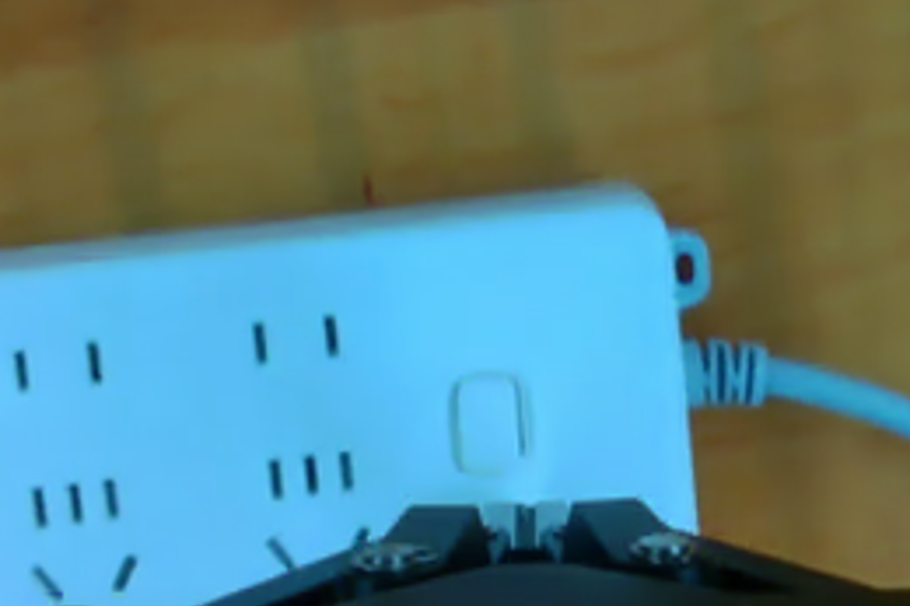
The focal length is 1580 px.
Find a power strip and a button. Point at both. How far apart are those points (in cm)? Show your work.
Power strip: at (36, 436), depth ≈ 28.0 cm
Button: at (495, 418), depth ≈ 28.4 cm
Gap across the image ≈ 8.1 cm
Depth gap = 28.4 − 28.0 = 0.4 cm
Distance = √(gap across the image² + depth gap²) = √(8.1² + 0.4²) = 8.1 cm
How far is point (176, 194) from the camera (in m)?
0.304
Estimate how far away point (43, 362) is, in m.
0.278
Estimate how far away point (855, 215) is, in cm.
31.2
